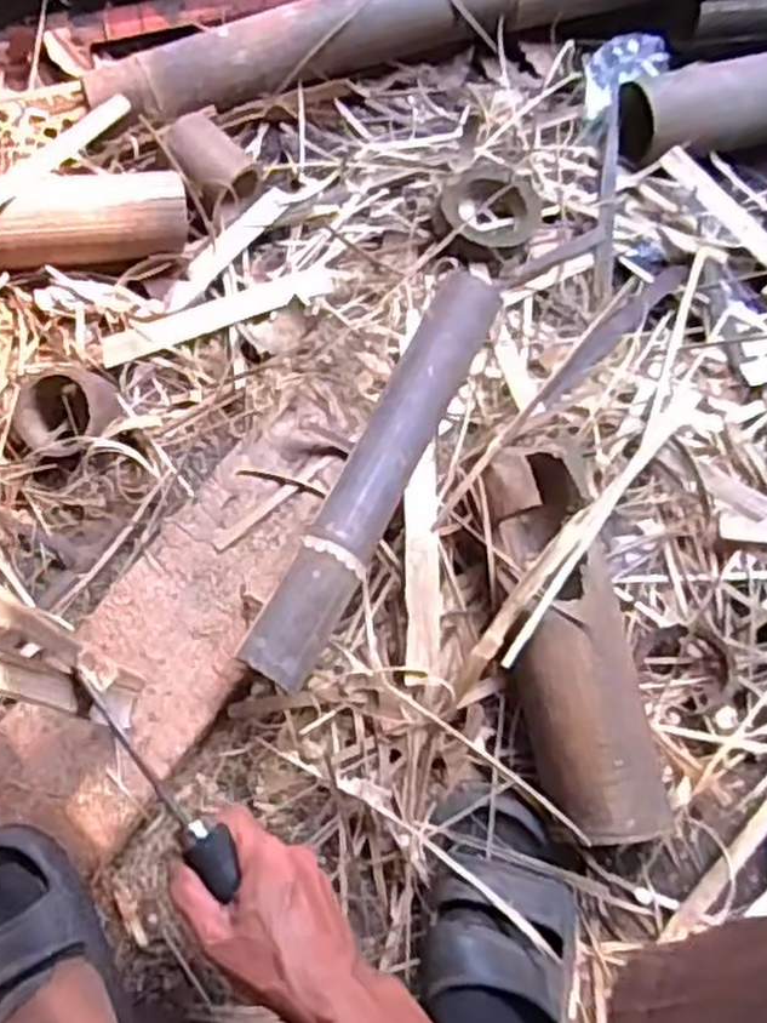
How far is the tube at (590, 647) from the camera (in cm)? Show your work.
Edge pixels: (512, 451), (620, 845)
True span: about 29.8 cm
Apparent span = sqrt((620 - 512)^2 + (845 - 451)^2) = 409 px
Focal length: about 890 px
Distance from the camera = focal length * true span / apparent span = 890 * 29.8 / 409 = 64.8 cm
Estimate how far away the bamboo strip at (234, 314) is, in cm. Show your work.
Edge pixels: (99, 354), (343, 273)
True span: about 23.0 cm
Apparent span = sqrt((343 - 99)^2 + (354 - 273)^2) = 257 px
Distance from the camera = focal length * true span / apparent span = 890 * 23.0 / 257 = 79.6 cm
